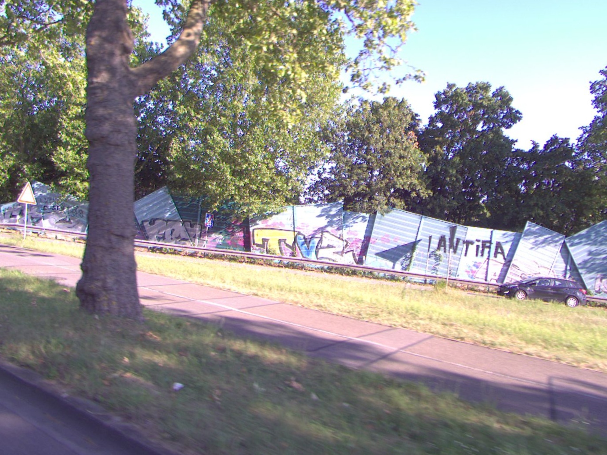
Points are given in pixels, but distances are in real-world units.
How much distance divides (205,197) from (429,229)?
1553cm

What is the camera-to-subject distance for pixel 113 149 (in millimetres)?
5395

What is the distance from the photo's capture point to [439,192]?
34347 millimetres

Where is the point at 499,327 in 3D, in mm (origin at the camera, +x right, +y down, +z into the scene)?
(4824, 2366, 10273)

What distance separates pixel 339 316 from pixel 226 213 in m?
21.2

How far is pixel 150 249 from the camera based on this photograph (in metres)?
31.0

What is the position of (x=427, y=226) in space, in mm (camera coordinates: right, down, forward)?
(8272, -64, 28467)

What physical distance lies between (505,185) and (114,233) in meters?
33.2

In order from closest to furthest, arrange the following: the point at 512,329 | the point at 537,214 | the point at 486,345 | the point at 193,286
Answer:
the point at 486,345 → the point at 512,329 → the point at 193,286 → the point at 537,214

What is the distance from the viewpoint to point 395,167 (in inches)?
1134

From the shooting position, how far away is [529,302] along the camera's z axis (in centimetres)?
2006

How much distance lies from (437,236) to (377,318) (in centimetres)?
1990

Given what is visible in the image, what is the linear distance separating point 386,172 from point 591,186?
1349 cm

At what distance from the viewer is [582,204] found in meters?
30.2

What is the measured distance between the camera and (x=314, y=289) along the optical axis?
48.2ft

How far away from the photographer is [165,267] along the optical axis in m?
16.1

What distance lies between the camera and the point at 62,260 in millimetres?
15011

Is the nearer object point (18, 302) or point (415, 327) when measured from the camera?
point (18, 302)

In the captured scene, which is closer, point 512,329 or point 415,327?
point 415,327

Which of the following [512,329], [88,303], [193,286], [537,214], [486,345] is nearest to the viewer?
[88,303]

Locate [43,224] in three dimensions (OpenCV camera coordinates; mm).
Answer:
(-18571, -166, 32091)

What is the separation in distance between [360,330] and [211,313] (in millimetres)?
2970

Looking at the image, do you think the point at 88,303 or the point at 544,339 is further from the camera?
the point at 544,339
